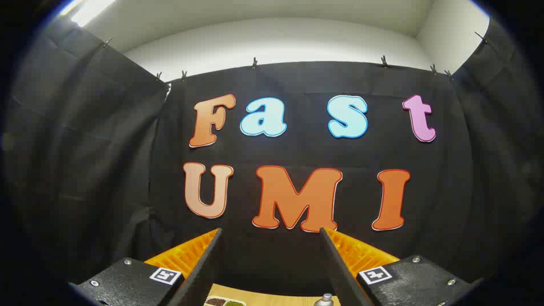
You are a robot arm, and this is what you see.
### At what distance from the camera does the spot at pixel (237, 161) appear? Reply in plain English.
The distance between the lens and the spot at pixel (237, 161) is 85.2 centimetres.

### Could you check which is nearer to the camera, the spot at pixel (160, 111) or the spot at pixel (430, 100)? Reply in plain English.
Of the spot at pixel (160, 111) and the spot at pixel (430, 100), the lower depth value goes to the spot at pixel (430, 100).

### Please tell me the depth of the spot at pixel (277, 206) as seen from the camera. Reply in plain English.
By my estimate, the spot at pixel (277, 206) is 74.5 centimetres from the camera.

### Is the distance from the camera to the spot at pixel (251, 191) greater than the distance to the spot at pixel (276, 66)?
No

### how far is the spot at pixel (276, 66) from the spot at pixel (237, 161) in real life
Reply in plain English.
The spot at pixel (237, 161) and the spot at pixel (276, 66) sit about 65.6 centimetres from each other.

### Estimate how far from the lens the spot at pixel (254, 129) is. Reply in plain English.
Along the camera's viewing axis, the spot at pixel (254, 129) is 87.8 centimetres out.

